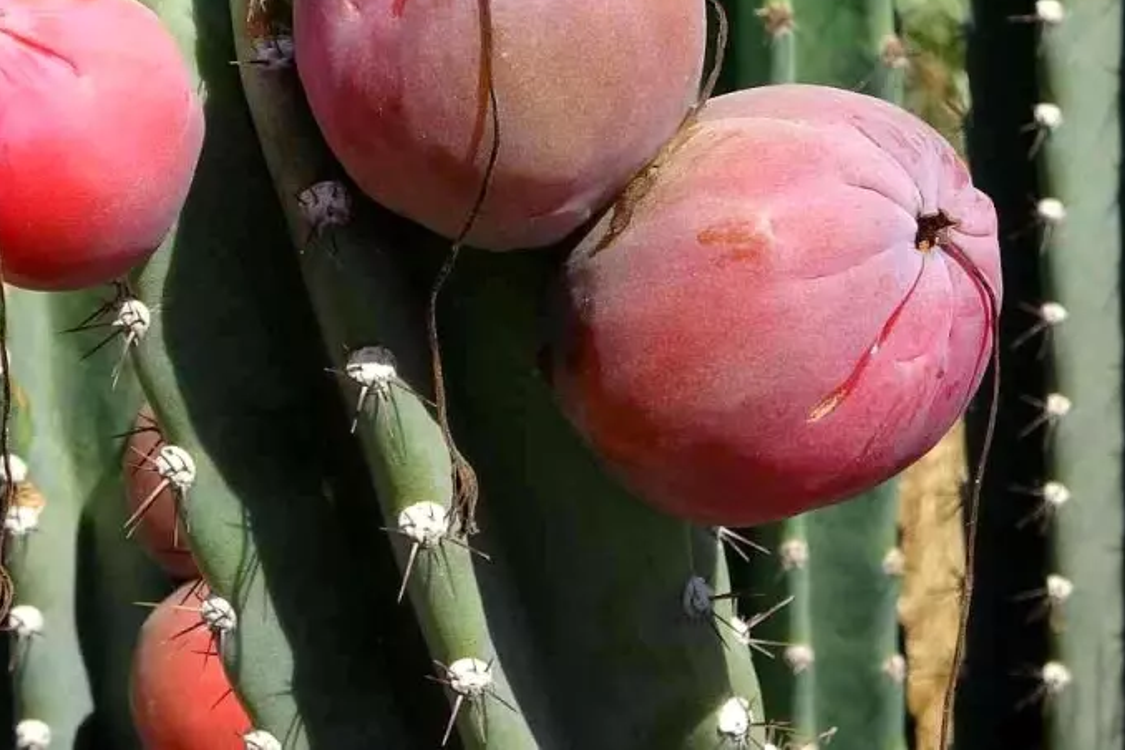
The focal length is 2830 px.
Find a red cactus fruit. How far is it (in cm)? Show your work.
Position in the image: (782, 307)
Edge pixels: (609, 463), (953, 153)
Span in pixels = √((953 − 609)² + (463 − 153)²) = 463 px
True span ≈ 6.0 cm
Distance = focal length × true span / span in pixels = 2830 × 6.0 / 463 = 36.7 cm
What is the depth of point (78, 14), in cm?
36.5
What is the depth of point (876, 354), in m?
0.364
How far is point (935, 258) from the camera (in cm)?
36.7
